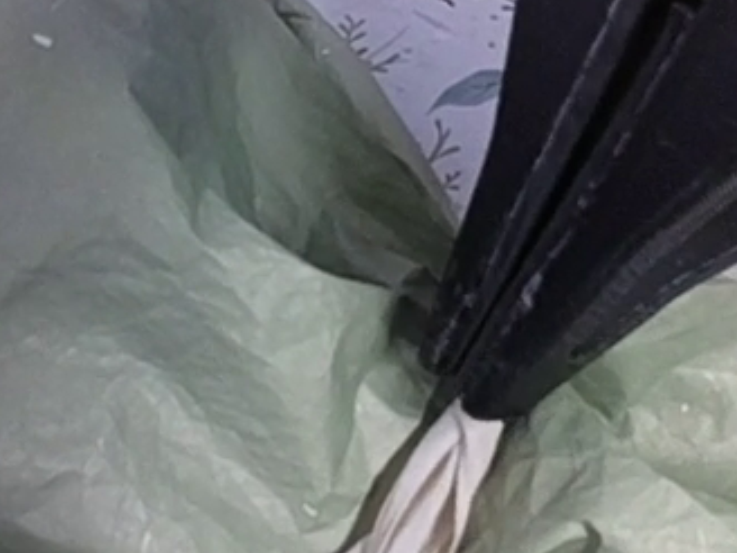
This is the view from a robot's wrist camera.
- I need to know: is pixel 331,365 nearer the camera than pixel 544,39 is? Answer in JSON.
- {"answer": false}
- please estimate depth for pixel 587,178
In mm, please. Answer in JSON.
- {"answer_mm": 84}
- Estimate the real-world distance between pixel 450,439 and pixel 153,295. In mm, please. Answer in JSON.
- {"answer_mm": 46}
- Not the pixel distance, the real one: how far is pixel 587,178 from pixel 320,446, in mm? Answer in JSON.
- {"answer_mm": 51}
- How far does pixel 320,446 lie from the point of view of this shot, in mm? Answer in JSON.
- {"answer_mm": 105}
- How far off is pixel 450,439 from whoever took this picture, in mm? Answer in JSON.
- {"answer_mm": 108}
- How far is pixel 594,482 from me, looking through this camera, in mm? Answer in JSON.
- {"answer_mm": 103}
